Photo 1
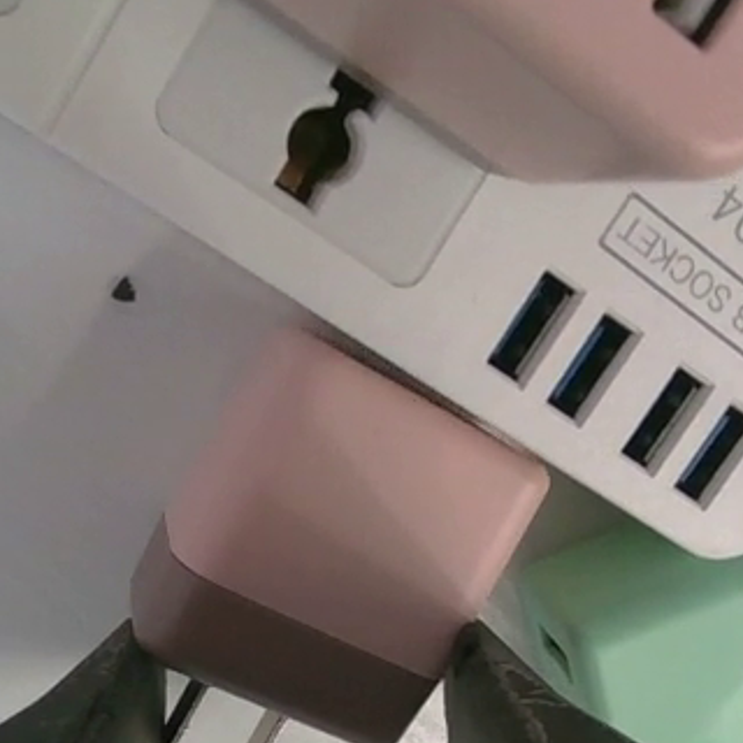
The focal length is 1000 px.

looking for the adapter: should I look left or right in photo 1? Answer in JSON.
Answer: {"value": "right"}
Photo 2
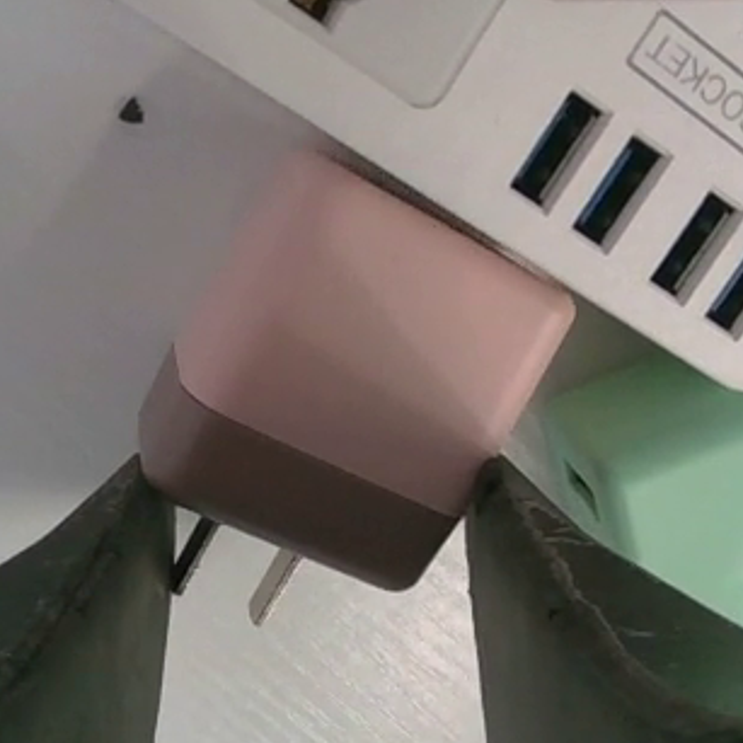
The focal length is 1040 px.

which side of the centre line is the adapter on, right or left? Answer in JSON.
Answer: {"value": "right"}
